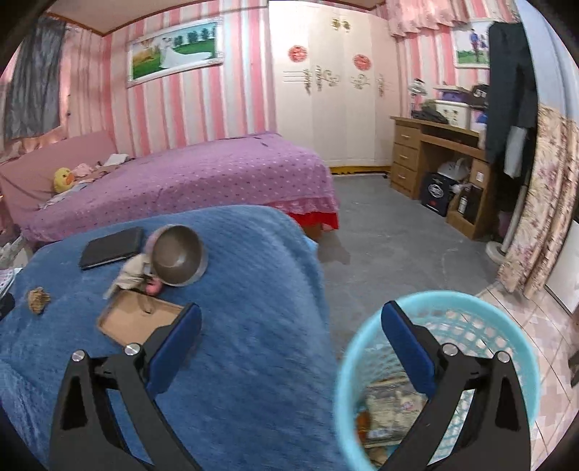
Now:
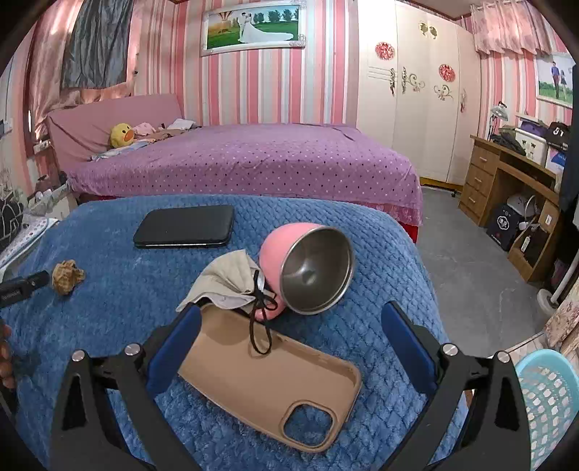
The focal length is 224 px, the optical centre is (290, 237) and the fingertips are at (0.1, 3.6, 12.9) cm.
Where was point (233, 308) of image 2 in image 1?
[130, 288]
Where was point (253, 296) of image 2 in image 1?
[142, 278]
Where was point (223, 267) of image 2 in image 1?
[128, 266]
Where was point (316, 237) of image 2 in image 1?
[172, 233]
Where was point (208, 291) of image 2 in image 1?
[119, 281]
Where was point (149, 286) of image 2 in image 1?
[91, 292]
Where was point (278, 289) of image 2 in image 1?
[154, 272]
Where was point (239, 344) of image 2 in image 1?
[137, 310]
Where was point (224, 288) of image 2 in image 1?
[127, 278]
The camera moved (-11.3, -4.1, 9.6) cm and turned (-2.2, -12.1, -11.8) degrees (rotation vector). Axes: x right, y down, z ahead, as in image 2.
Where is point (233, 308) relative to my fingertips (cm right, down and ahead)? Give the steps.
Same point in image 1: (130, 288)
Lens distortion: large, but it mostly cancels out here
Corrected for the turn = (130, 288) rotated by (2.2, 12.1, 11.8) degrees = (188, 249)
Shift in y = 249 - 308 = -59 px
Pixels from centre = 249 - 237 = 12 px
Depth = (focal length · move down - pixels from centre · move ahead) / shift = (224 · (-4.1) - 12 · 9.6) / (-59) = (-918.4 - 115.2) / (-59) = -1033.6 / (-59) = 17.5 cm
Right of the camera ≈ -4.7 cm
Down from the camera ≈ 5.8 cm
From the fingertips = (right, down, depth) - fingertips = (-4.7, 5.8, 17.5) - (0.1, 3.6, 12.9) = (-4.8, 2.2, 4.6) cm
Would the fingertips close on that exact spot? no
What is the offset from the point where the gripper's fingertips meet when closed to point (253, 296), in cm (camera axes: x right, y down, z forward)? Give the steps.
Same point in image 1: (142, 278)
Lens distortion: too large to triangulate
Depth ≈ 17.6 cm
Right of the camera = (x - centre x) · depth / focal length = (253 - 290) · 17.6 / 224 = -2.9 cm
Down from the camera = (y - centre y) · depth / focal length = (296 - 237) · 17.6 / 224 = 4.6 cm
From the fingertips = (right, down, depth) - fingertips = (-2.9, 4.6, 17.6) - (0.1, 3.6, 12.9) = (-3.0, 1.0, 4.7) cm
Would the fingertips close on that exact spot? no
